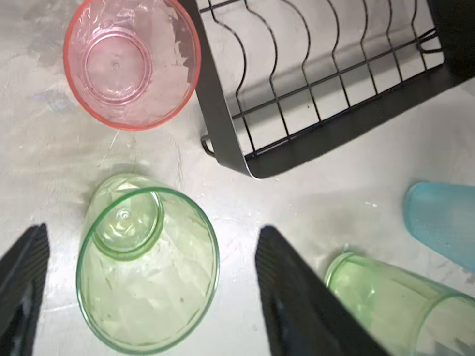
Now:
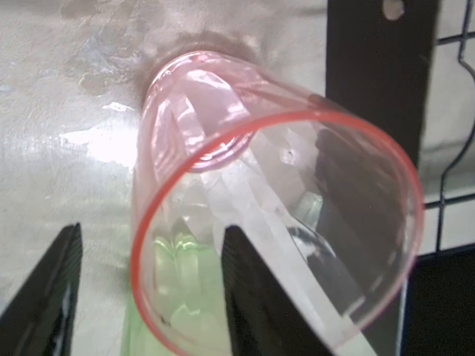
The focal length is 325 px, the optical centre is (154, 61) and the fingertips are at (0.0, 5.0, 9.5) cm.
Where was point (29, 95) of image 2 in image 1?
[5, 70]
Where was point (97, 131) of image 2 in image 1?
[51, 91]
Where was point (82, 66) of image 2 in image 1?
[38, 48]
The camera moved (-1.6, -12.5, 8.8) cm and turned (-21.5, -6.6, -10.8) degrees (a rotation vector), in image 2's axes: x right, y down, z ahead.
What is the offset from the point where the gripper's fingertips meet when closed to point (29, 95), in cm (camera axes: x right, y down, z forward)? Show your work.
Match in image 1: (5, 70)
Lens distortion: small
Without the rotation = (5, 70) rotated by (21.5, 6.6, 10.8) degrees = (52, -80)
Parallax in y = -80 - 95 = -175 px
Pixels from centre = -80 - 61 = -141 px
Depth = (focal length * move down - pixels from centre * move ahead) / parallax = (325 * (-12.5) - (-141) * 8.8) / (-175) = (-4062.5 - (-1240.8)) / (-175) = -2821.7 / (-175) = 16.1 cm
Right of the camera = (x - centre x) * depth / focal length = (29 - 154) * 16.1 / 325 = -6.2 cm
Down from the camera = (y - centre y) * depth / focal length = (95 - 61) * 16.1 / 325 = 1.7 cm
Offset = (right, down, depth) - fingertips = (-6.2, 1.7, 16.1) - (0.0, 5.0, 9.5) = (-6.2, -3.3, 6.6) cm
Between the fingers? no
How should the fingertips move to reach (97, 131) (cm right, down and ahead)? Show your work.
Match in image 1: (51, 91)
Lens distortion: small
Without the rotation = (51, 91) rotated by (21.5, 6.6, 10.8) degrees = (95, -49)
Parallax in y = -49 - 131 = -180 px
Pixels from centre = -49 - 61 = -110 px
Depth = (focal length * move down - pixels from centre * move ahead) / parallax = (325 * (-12.5) - (-110) * 8.8) / (-180) = (-4062.5 - (-968)) / (-180) = -3094.5 / (-180) = 17.2 cm
Right of the camera ~ -3.0 cm
Down from the camera ~ 3.5 cm
Offset = (right, down, depth) - fingertips = (-3.0, 3.5, 17.2) - (0.0, 5.0, 9.5) = (-3.0, -1.5, 7.7) cm
Between the fingers? no
